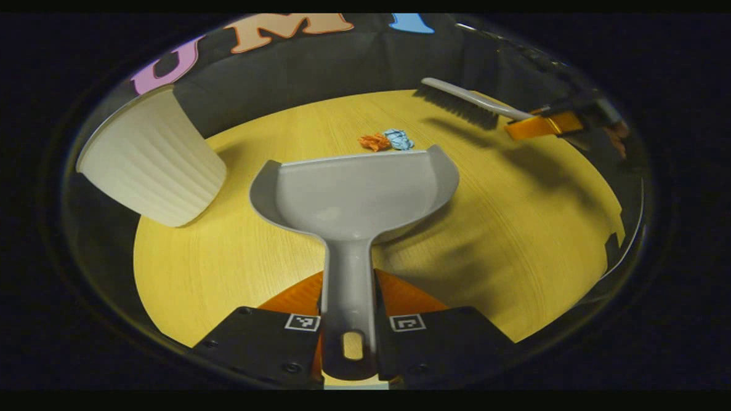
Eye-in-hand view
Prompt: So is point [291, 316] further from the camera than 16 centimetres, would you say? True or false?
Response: false

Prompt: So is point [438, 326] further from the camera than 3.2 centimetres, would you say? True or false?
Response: true

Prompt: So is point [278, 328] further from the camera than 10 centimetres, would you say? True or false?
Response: false

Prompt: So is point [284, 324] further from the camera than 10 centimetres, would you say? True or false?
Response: false

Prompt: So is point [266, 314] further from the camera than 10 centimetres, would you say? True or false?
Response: false

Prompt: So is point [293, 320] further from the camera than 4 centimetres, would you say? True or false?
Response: true

